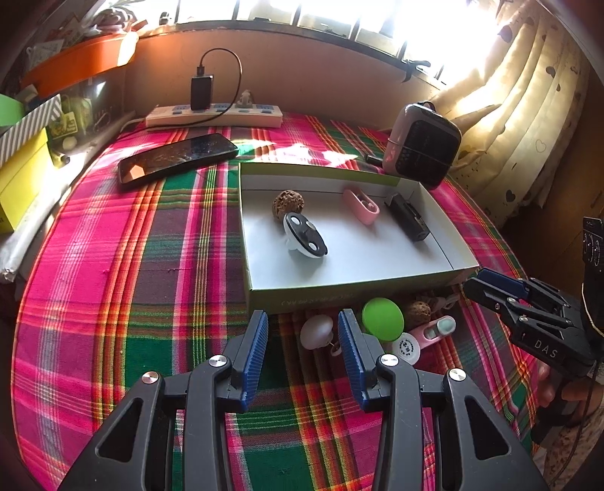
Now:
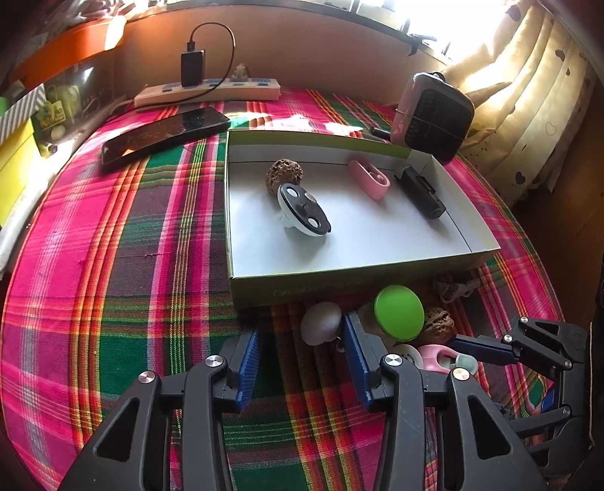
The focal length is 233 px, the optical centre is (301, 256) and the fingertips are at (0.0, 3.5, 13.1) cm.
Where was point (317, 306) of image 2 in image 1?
[313, 318]
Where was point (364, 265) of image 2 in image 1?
[355, 281]
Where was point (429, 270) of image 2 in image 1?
[413, 285]
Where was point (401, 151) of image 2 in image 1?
[391, 180]
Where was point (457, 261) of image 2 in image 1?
[439, 278]
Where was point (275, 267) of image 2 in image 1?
[282, 282]
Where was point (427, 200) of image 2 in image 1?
[413, 224]
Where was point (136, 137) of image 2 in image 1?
[151, 159]
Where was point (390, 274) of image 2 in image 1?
[377, 289]
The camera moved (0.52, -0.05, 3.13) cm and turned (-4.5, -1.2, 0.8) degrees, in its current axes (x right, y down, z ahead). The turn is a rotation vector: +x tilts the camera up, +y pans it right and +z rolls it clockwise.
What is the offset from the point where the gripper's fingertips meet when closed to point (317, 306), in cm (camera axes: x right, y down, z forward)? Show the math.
Match in image 1: (313, 318)
Lens distortion: small
Corrected for the turn = (313, 318) rotated by (4.5, 1.2, -0.8) degrees = (318, 299)
Shift in y = 299 - 306 = -7 px, too small to triangulate
Depth by eye ≈ 11.9 cm
Right of the camera = (x - centre x) × depth / focal length = (317 - 301) × 11.9 / 233 = 0.8 cm
Down from the camera = (y - centre y) × depth / focal length = (306 - 256) × 11.9 / 233 = 2.6 cm
From the fingertips = (right, down, depth) - fingertips = (0.8, 2.6, 11.9) - (0.0, 3.5, 13.1) = (0.8, -0.9, -1.2) cm
Between the fingers? maybe
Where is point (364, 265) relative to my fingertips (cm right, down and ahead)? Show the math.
Match in image 1: (355, 281)
Lens distortion: small
Corrected for the turn = (355, 281) rotated by (4.5, 1.2, -0.8) degrees = (360, 262)
Shift in x = 360 - 364 = -4 px, too small to triangulate
Depth by eye ≈ 11.5 cm
Right of the camera = (x - centre x) × depth / focal length = (364 - 301) × 11.5 / 233 = 3.1 cm
Down from the camera = (y - centre y) × depth / focal length = (265 - 256) × 11.5 / 233 = 0.4 cm
From the fingertips = (right, down, depth) - fingertips = (3.1, 0.4, 11.5) - (0.0, 3.5, 13.1) = (3.1, -3.1, -1.6) cm
Between the fingers? no
